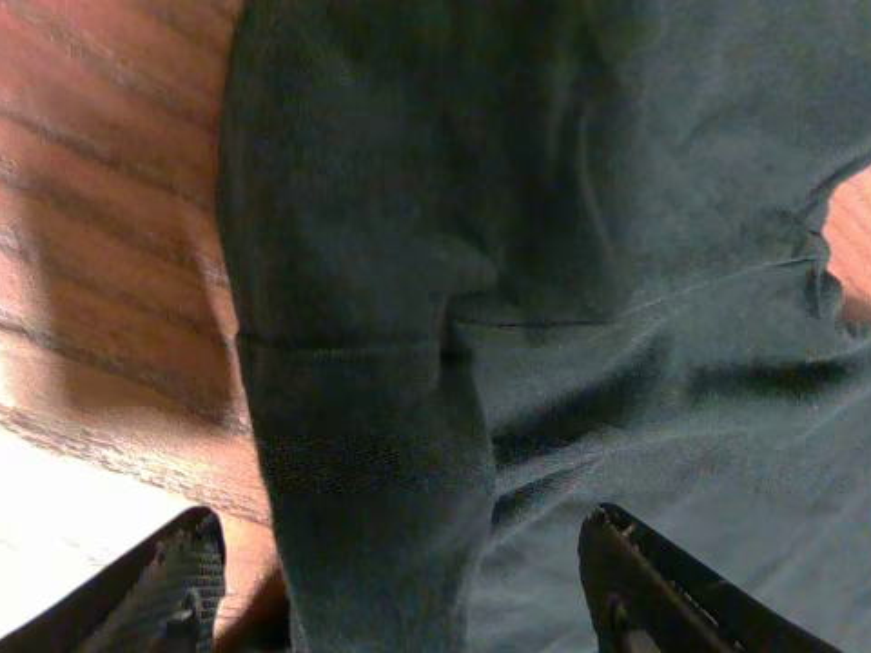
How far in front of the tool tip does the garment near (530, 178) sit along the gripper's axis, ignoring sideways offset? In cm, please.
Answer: 5.3 centimetres
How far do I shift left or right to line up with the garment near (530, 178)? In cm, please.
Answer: 2.7 centimetres right
